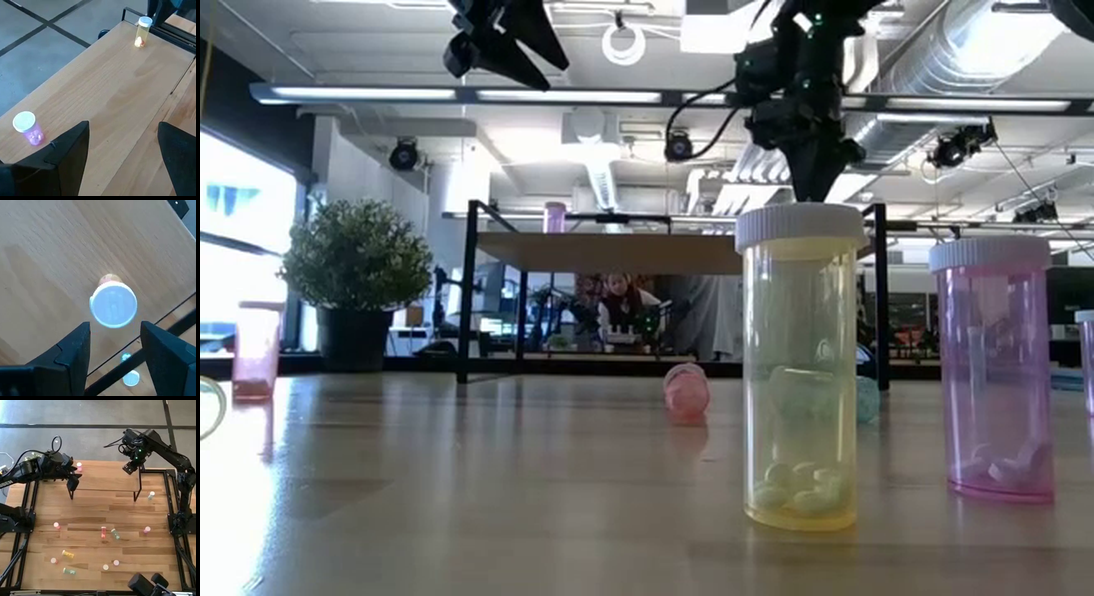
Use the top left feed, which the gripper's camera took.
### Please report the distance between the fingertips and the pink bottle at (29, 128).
5.9 in.

